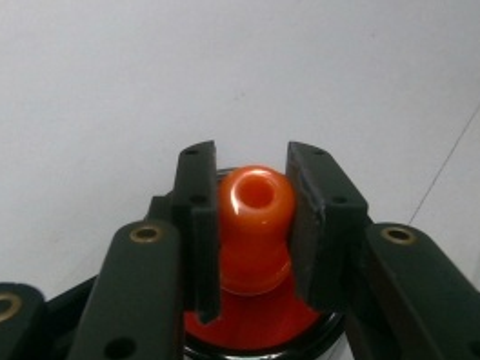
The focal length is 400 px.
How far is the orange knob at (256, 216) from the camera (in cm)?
10.4
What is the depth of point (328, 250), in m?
0.080
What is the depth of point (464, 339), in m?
0.050
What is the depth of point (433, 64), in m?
0.184
